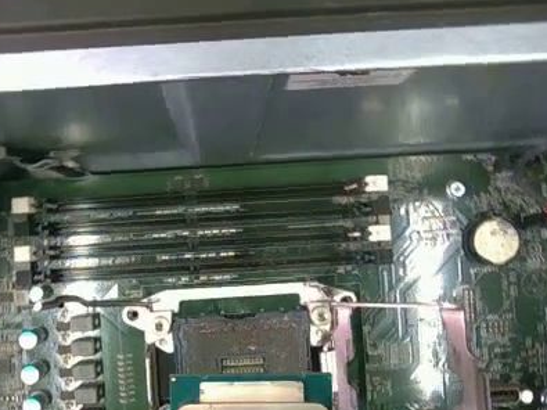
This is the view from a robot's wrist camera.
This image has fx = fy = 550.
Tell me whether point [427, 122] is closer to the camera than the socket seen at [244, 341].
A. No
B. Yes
B

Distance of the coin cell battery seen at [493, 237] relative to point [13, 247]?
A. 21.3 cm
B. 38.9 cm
A

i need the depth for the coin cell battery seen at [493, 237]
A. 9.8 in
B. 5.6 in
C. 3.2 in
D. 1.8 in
A

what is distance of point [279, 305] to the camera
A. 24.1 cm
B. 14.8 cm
A

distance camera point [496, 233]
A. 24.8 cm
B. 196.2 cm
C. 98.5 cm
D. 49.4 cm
A

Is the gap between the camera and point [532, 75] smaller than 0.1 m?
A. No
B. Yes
A

